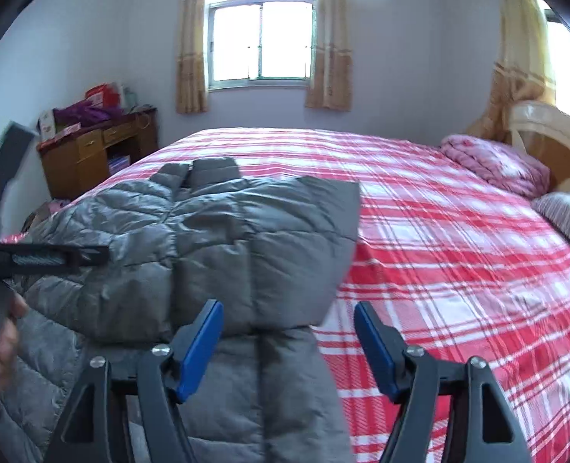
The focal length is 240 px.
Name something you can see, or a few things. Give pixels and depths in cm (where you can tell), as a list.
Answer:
- pink quilt [496,164]
- wooden desk [97,154]: 122.4 cm

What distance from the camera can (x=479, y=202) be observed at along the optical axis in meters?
0.498

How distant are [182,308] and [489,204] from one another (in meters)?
0.752

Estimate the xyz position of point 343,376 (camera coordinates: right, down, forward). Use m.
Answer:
(0.049, 0.118, 0.167)

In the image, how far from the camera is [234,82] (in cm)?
178.6

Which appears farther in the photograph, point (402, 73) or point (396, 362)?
point (402, 73)

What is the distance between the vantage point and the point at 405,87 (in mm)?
1612

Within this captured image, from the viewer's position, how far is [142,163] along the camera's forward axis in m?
0.674

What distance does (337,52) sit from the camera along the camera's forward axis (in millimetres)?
1485

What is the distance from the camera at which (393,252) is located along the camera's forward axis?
30.7 cm

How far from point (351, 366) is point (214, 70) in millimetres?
2333

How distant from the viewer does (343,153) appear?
2.475 ft

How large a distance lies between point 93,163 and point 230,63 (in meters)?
1.400

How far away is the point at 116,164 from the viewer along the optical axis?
1479 millimetres

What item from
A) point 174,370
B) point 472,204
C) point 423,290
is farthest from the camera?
point 472,204

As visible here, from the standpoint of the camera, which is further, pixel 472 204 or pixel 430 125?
pixel 430 125

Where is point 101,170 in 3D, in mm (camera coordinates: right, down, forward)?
(-1295, -458, 1292)

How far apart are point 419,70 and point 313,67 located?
0.949 meters
